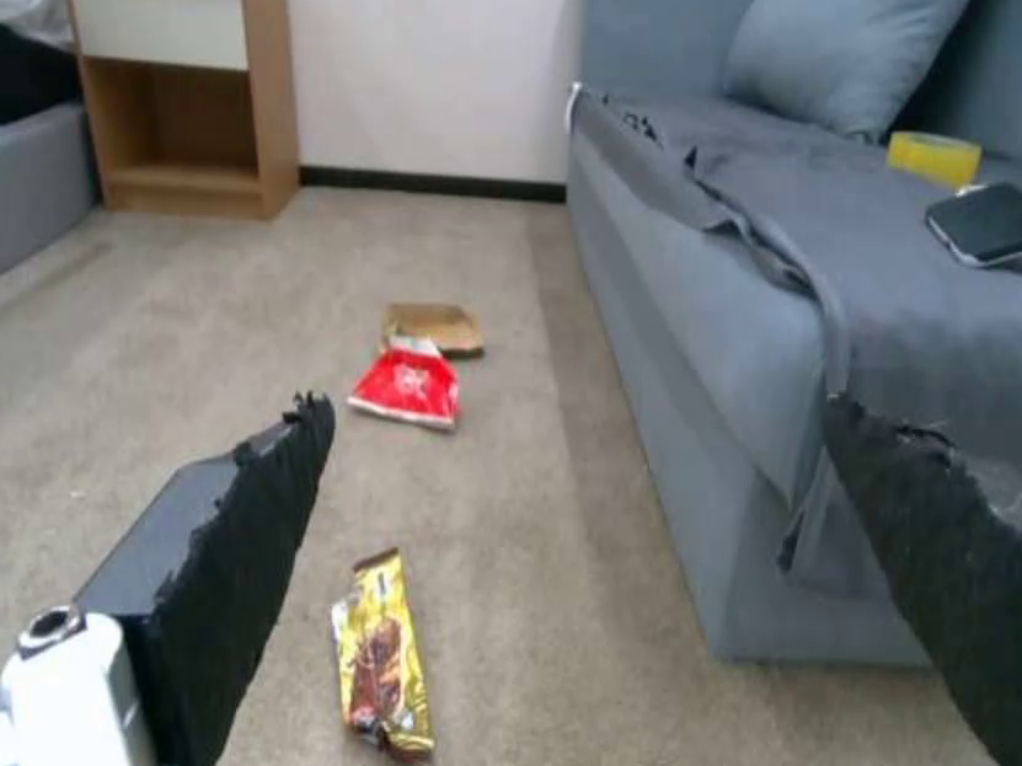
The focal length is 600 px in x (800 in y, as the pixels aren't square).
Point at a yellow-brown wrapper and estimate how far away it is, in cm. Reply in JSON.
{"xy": [384, 652], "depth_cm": 57.4}
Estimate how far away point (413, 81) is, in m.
1.759
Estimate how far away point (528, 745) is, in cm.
53.0
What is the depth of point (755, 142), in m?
0.913
